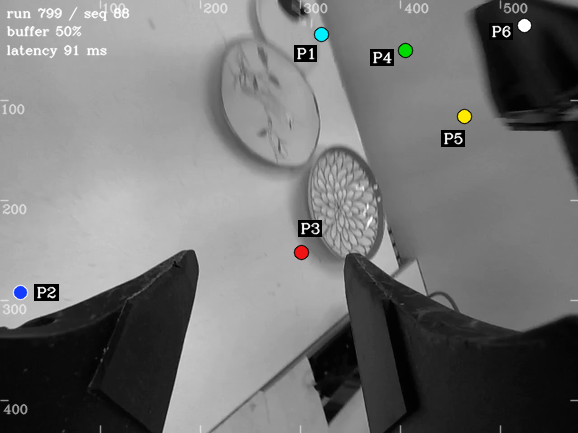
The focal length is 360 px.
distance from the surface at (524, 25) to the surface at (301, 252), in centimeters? 38.4 cm
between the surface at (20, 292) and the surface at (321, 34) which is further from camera the surface at (321, 34)
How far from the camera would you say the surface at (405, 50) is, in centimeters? 66.7 cm
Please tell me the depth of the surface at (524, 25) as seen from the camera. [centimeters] 23.8 cm
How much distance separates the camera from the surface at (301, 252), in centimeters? 54.8 cm
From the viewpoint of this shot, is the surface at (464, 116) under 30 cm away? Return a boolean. false
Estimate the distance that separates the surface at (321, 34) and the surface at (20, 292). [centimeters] 64.9 cm
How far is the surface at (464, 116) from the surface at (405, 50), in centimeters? 17.0 cm
